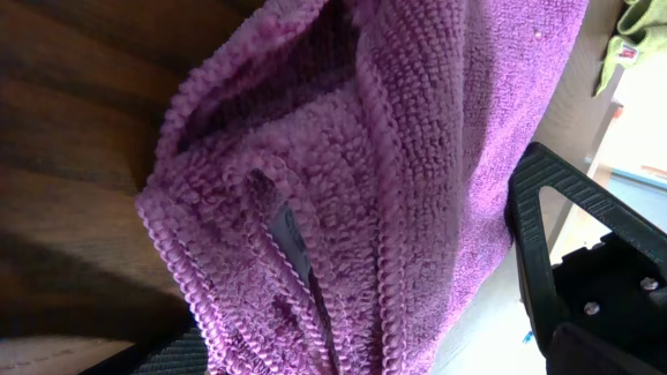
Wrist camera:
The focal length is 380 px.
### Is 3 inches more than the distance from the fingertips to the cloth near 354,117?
yes

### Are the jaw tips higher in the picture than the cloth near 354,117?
no

